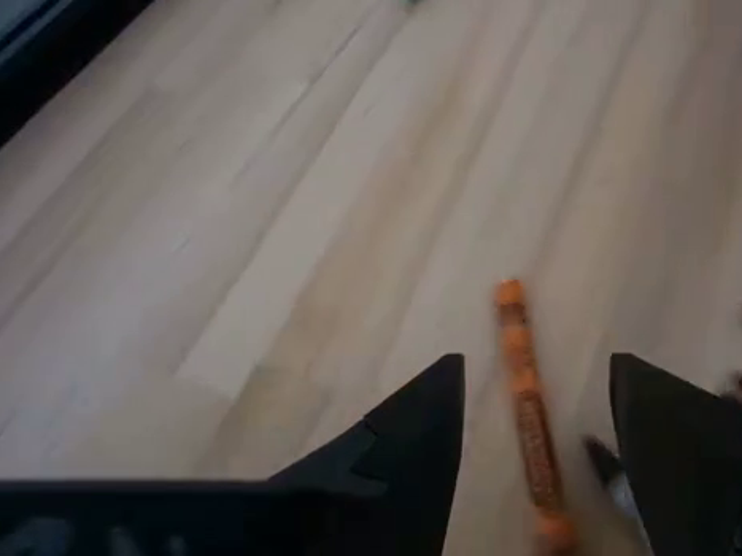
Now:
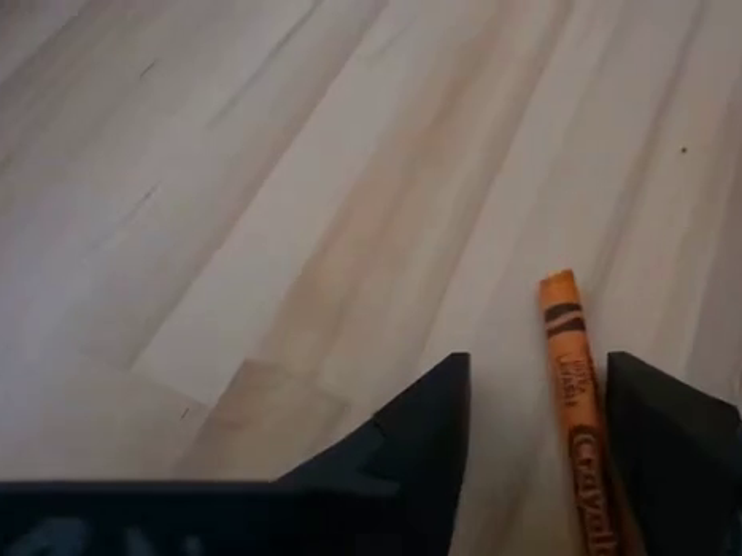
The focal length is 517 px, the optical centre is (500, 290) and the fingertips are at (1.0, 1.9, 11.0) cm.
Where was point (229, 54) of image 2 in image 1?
[245, 130]
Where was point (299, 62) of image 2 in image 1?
[299, 133]
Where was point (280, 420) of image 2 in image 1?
[281, 408]
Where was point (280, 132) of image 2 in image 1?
[284, 189]
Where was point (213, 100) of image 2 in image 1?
[233, 167]
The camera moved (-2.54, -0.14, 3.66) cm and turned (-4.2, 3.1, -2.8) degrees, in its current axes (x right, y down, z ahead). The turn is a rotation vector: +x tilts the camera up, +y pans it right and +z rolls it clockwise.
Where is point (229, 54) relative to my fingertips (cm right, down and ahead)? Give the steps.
Match in image 1: (245, 130)
Lens distortion: small
Corrected for the turn = (245, 130) rotated by (4.2, -3.1, 2.8) degrees = (211, 68)
Parallax in x = 211 − 229 = -18 px
Pixels from centre = 211 − 500 = -289 px
Depth = (focal length × move right − pixels from centre × move ahead) ÷ parallax = (517 × (-2.54) − (-289) × 3.66) ÷ (-18) = (-1313.18 − (-1057.74)) ÷ (-18) = -255.44 ÷ (-18) = 14.2 cm
Right of the camera = (x − centre x) × depth ÷ focal length = (229 − 500) × 14.2 ÷ 517 = -7.4 cm
Down from the camera = (y − centre y) × depth ÷ focal length = (54 − 290) × 14.2 ÷ 517 = -6.5 cm
Offset = (right, down, depth) − fingertips = (-7.4, -6.5, 14.2) − (1.0, 1.9, 11.0) = (-8.4, -8.4, 3.2) cm
Would closing now pinch that exact spot? no
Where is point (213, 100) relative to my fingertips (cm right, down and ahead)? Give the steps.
Match in image 1: (233, 167)
Lens distortion: small
Corrected for the turn = (233, 167) rotated by (4.2, -3.1, 2.8) degrees = (198, 107)
Parallax in x = 198 − 213 = -15 px
Pixels from centre = 198 − 500 = -302 px
Depth = (focal length × move right − pixels from centre × move ahead) ÷ parallax = (517 × (-2.54) − (-302) × 3.66) ÷ (-15) = (-1313.18 − (-1105.32)) ÷ (-15) = -207.86 ÷ (-15) = 13.9 cm
Right of the camera = (x − centre x) × depth ÷ focal length = (213 − 500) × 13.9 ÷ 517 = -7.7 cm
Down from the camera = (y − centre y) × depth ÷ focal length = (100 − 290) × 13.9 ÷ 517 = -5.1 cm
Offset = (right, down, depth) − fingertips = (-7.7, -5.1, 13.9) − (1.0, 1.9, 11.0) = (-8.7, -7.0, 2.9) cm
Would closing now pinch that exact spot? no
